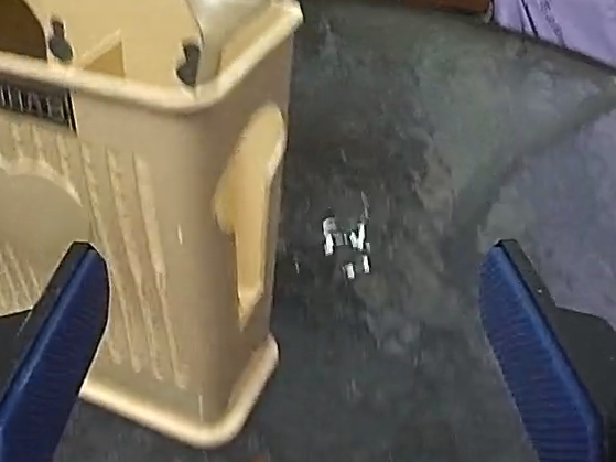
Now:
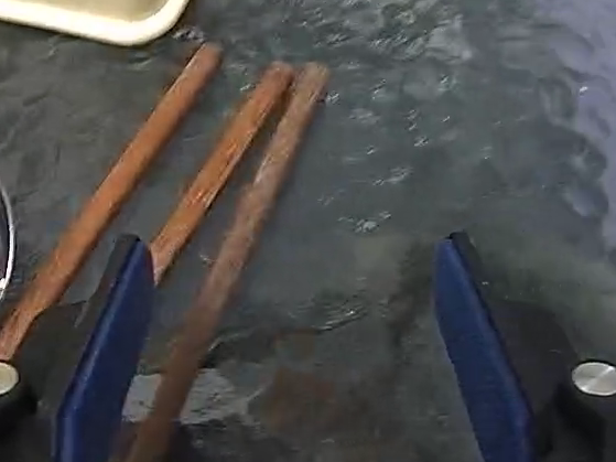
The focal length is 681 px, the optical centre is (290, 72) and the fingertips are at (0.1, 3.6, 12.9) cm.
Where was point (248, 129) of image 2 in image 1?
out of view
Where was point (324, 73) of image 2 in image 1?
out of view
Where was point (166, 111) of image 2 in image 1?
out of view
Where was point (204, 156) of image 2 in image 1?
out of view
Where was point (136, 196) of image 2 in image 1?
out of view
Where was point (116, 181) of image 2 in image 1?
out of view
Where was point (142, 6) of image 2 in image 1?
[212, 418]
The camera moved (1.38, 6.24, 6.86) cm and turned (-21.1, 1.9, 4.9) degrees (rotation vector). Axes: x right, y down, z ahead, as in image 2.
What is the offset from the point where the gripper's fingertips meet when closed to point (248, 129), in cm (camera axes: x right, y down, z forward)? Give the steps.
Same point in image 1: out of view, so can't triangulate
Estimated depth ≈ 17.6 cm
Right of the camera = (x - centre x) · depth / focal length = (248 - 290) · 17.6 / 681 = -1.1 cm
Down from the camera = (y - centre y) · depth / focal length = (129 - 72) · 17.6 / 681 = 1.5 cm
Offset = (right, down, depth) - fingertips = (-1.1, 1.5, 17.6) - (0.1, 3.6, 12.9) = (-1.2, -2.1, 4.7) cm
If I closed now, would that point be between the fingertips? no
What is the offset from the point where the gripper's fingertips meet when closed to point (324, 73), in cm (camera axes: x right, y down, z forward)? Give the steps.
Same point in image 1: out of view, so can't triangulate
Estimated depth ≈ 18.9 cm
Right of the camera = (x - centre x) · depth / focal length = (324 - 290) · 18.9 / 681 = 0.9 cm
Down from the camera = (y - centre y) · depth / focal length = (73 - 72) · 18.9 / 681 = 0.0 cm
Offset = (right, down, depth) - fingertips = (0.9, 0.0, 18.9) - (0.1, 3.6, 12.9) = (0.8, -3.6, 6.0) cm
If I closed now, would that point be between the fingertips? no
